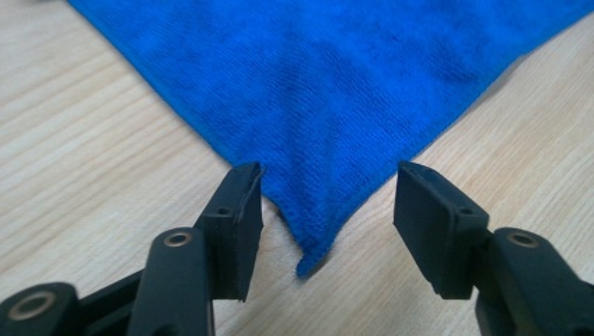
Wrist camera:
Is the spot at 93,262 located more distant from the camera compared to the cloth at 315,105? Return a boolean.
false
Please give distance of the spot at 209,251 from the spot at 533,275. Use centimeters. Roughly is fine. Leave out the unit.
6
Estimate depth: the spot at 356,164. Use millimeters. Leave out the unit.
133
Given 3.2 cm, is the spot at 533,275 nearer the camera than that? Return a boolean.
false
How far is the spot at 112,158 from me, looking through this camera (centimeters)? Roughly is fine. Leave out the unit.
13
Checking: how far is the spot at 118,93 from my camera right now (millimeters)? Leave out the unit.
147
